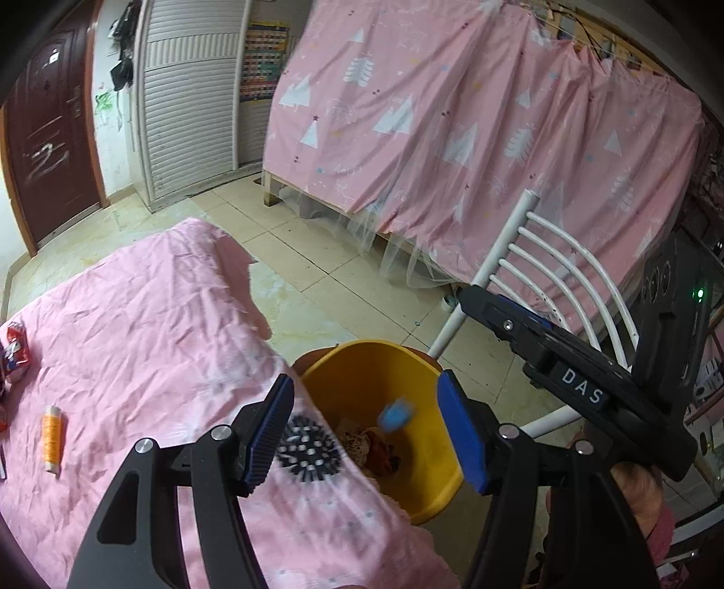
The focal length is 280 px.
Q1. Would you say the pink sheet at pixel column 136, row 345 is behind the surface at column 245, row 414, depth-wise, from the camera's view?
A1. Yes.

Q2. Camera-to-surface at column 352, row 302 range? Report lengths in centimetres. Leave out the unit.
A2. 128.9

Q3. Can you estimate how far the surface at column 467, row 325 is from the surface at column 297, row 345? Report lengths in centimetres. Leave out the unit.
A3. 84.4

